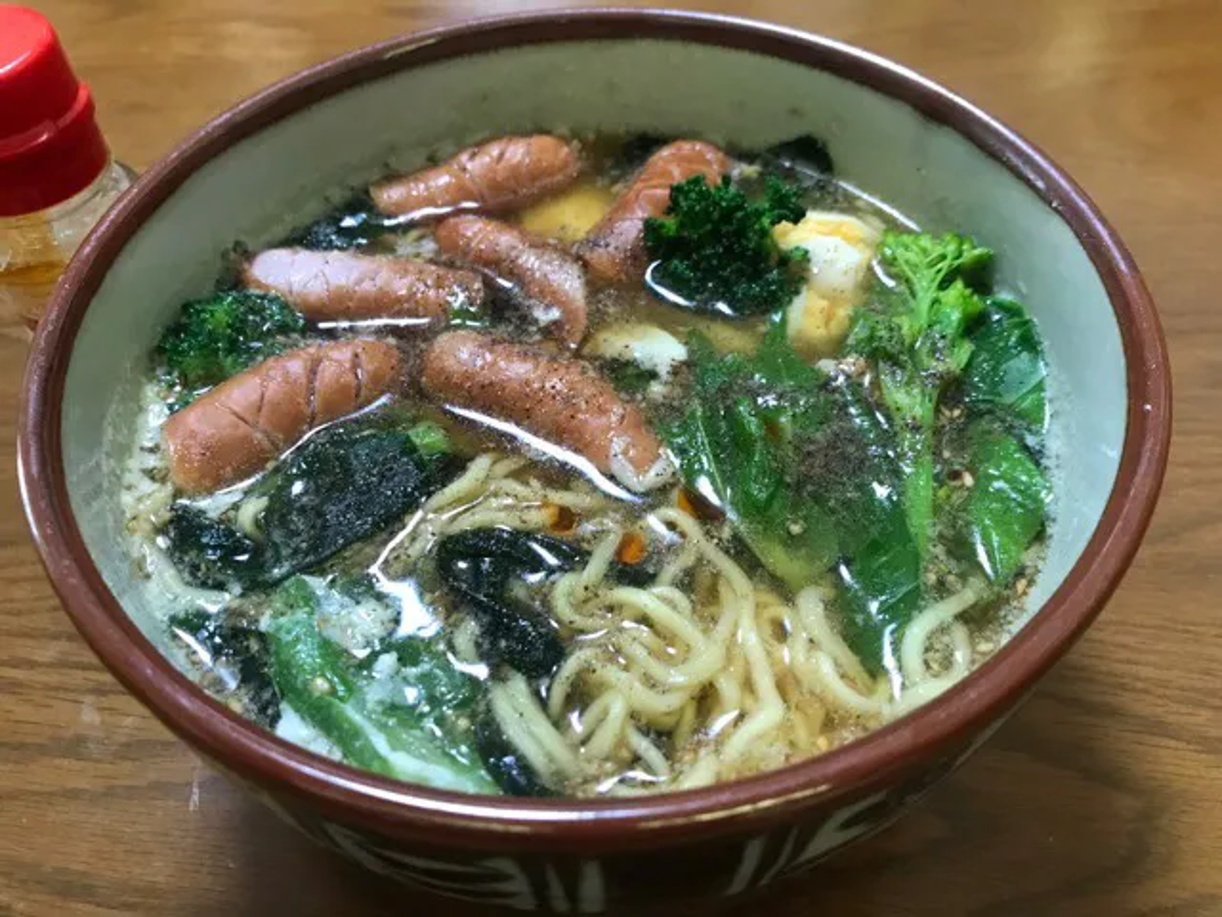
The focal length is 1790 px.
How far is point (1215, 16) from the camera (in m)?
0.419
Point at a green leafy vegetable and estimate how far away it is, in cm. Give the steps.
Position in the image: (804, 482)
Endpoints: (697, 337), (904, 623)
Size in pixels = √((904 - 697)² + (623 - 337)²) = 353 px
Actual size ≈ 5.9 cm
Distance = focal length × actual size / size in pixels = 1790 × 5.9 / 353 = 29.9 cm
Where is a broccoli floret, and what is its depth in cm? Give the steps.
Position in the image: (921, 346)
Endpoints: (921, 549), (928, 235)
Size in pixels = √((928 - 921)² + (549 - 235)²) = 314 px
Actual size ≈ 5.5 cm
Distance = focal length × actual size / size in pixels = 1790 × 5.5 / 314 = 31.4 cm
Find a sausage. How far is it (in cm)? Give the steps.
Position in the image: (547, 402)
Endpoints: (428, 346), (667, 463)
Size in pixels = √((667 - 428)² + (463 - 346)²) = 266 px
Actual size ≈ 4.6 cm
Distance = focal length × actual size / size in pixels = 1790 × 4.6 / 266 = 31.0 cm
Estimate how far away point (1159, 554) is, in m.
0.318
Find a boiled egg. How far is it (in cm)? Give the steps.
Position in the image: (827, 277)
Endpoints: (814, 356), (837, 214)
Size in pixels = √((837 - 814)² + (356 - 214)²) = 144 px
Actual size ≈ 2.6 cm
Distance = focal length × actual size / size in pixels = 1790 × 2.6 / 144 = 32.3 cm
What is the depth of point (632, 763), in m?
0.272
